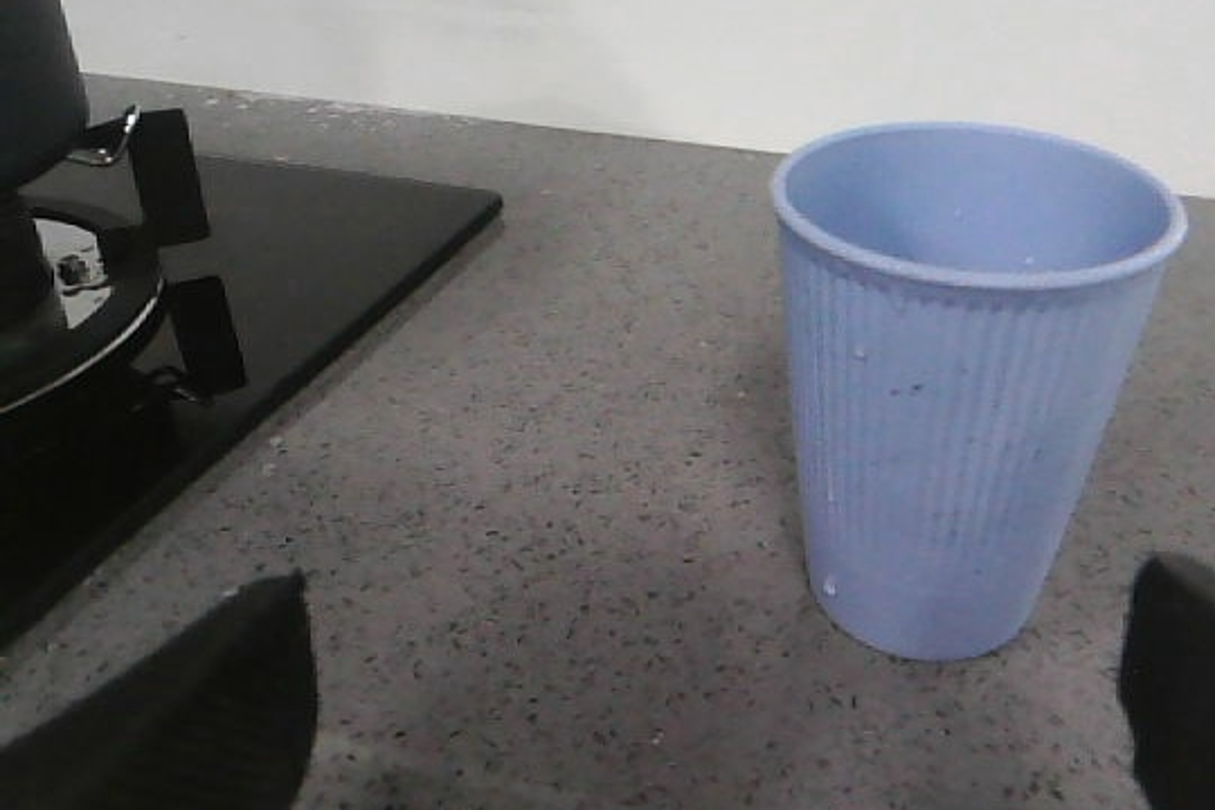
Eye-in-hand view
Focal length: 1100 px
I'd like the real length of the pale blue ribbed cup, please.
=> At its longest, the pale blue ribbed cup measures roughly 118 mm.
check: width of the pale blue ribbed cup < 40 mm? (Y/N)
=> N
